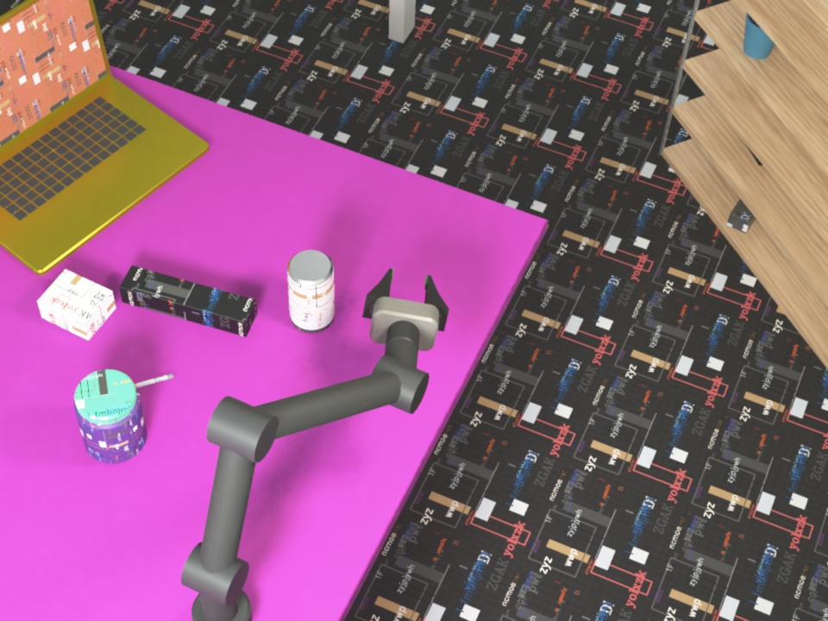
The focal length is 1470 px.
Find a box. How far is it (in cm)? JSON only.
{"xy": [188, 301], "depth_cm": 215.0}
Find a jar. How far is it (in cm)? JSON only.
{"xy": [110, 416], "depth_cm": 193.7}
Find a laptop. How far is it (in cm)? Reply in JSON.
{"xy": [73, 134], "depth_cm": 237.6}
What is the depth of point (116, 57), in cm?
337.0
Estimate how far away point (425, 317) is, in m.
1.979
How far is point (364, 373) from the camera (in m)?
2.127
